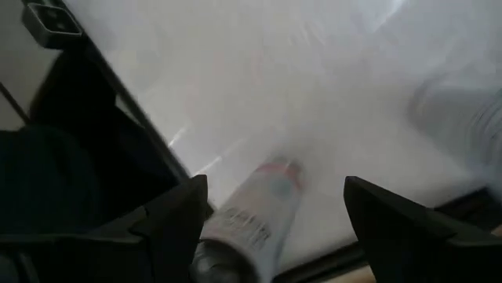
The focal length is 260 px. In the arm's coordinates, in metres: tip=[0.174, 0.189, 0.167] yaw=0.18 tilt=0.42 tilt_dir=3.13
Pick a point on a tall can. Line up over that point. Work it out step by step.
Tall can: pixel (234, 263)
Spot straight below the gripper: (327, 125)
Error right in the image ~ -0.029 m
Error up in the image ~ -0.060 m
Image right, in the arm's axes = (cos(yaw), sin(yaw)) = (cos(0.18), sin(0.18)) = (0.984, 0.179)
Image up, in the arm's axes = (-sin(yaw), cos(yaw)) = (-0.179, 0.984)
Move = error right * image right + error up * image up = -0.029 * (0.984, 0.179) + (-0.060) * (-0.179, 0.984) = (-0.018, -0.064) m
New position = tip + move = (0.174, 0.189) + (-0.018, -0.064) = (0.156, 0.125) m
Distance to move = sqrt((-0.018)**2 + (-0.064)**2) = 0.066 m
Already lined up (within 0.02 m)? 0.066 >= 0.02, so no
